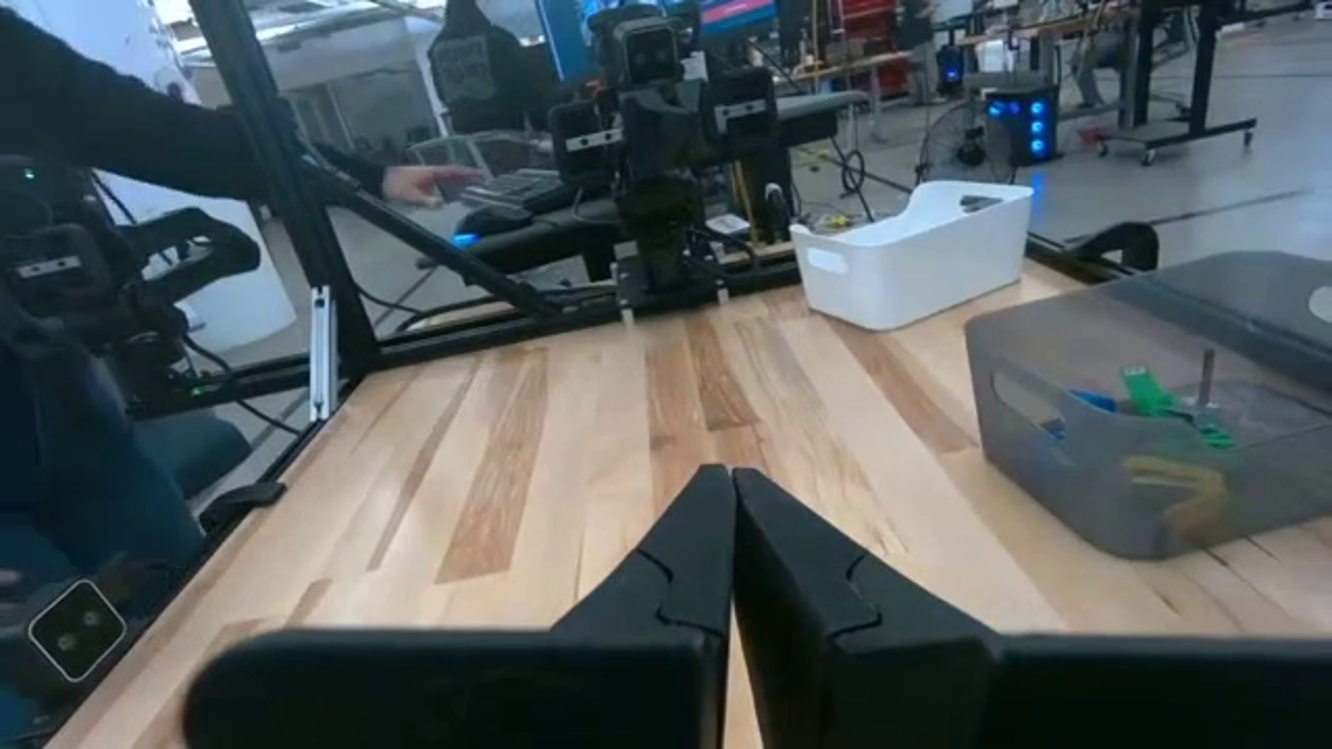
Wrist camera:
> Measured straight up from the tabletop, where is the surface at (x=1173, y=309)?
55 millimeters
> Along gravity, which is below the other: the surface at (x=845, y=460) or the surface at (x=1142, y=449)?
The surface at (x=845, y=460)
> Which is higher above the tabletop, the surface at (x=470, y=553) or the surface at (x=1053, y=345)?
The surface at (x=1053, y=345)
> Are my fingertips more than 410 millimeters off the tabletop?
Nope
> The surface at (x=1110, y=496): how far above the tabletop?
38 millimeters
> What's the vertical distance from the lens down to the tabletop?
253 millimeters
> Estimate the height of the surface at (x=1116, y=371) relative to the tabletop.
24 millimeters
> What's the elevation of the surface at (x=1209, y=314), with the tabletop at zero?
47 millimeters
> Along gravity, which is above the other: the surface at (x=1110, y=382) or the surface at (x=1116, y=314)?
The surface at (x=1116, y=314)
